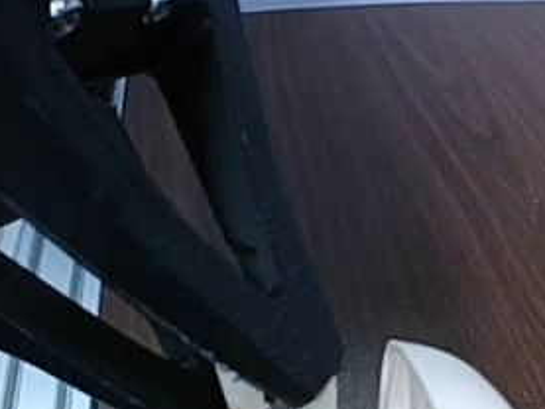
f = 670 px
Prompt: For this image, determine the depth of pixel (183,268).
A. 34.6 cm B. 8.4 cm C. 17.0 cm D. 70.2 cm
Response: B. 8.4 cm

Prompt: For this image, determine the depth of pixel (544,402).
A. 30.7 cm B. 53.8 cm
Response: A. 30.7 cm

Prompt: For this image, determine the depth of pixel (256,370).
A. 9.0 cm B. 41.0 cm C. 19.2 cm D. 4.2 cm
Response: A. 9.0 cm

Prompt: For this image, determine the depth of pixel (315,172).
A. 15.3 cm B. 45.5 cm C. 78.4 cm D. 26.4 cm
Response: B. 45.5 cm

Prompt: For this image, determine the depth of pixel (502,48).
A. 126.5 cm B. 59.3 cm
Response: B. 59.3 cm

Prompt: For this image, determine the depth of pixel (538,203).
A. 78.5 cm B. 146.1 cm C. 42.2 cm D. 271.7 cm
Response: C. 42.2 cm

